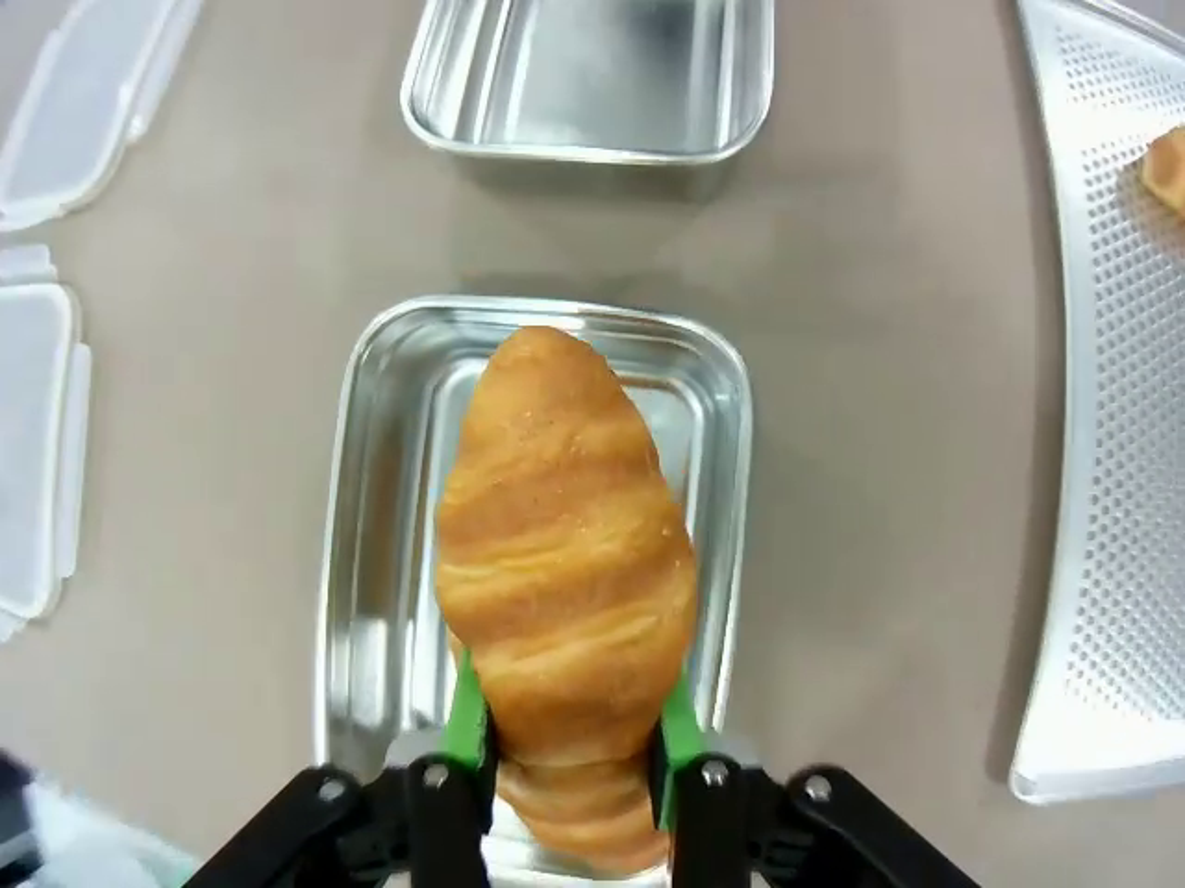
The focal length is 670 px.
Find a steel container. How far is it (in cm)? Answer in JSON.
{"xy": [365, 557], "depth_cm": 22.1}
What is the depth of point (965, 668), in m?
0.232
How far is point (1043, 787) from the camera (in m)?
0.227
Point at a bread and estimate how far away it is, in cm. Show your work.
Pixel: (558, 557)
Edge pixels: (437, 600), (695, 600)
Apparent size = 695 - 437 = 258 px
Real size ≈ 4.7 cm
Distance = focal length * real size / apparent size = 670 * 4.7 / 258 = 12.2 cm
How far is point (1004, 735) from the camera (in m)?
0.230
